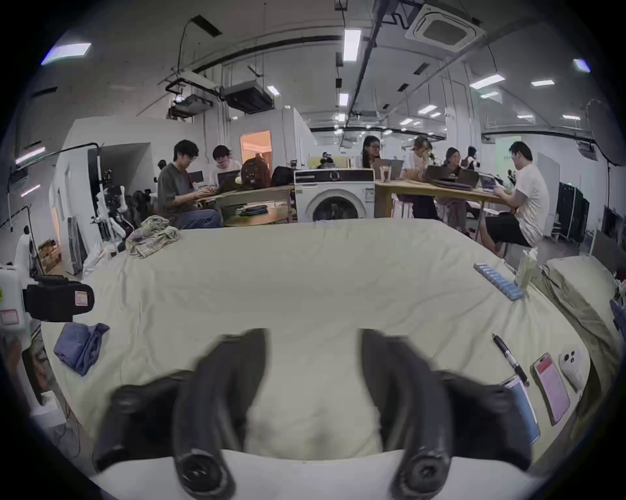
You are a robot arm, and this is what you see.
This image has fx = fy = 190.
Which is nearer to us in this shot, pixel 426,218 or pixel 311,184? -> pixel 311,184
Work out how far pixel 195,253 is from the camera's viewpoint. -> 0.691 m
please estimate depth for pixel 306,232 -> 0.851 m
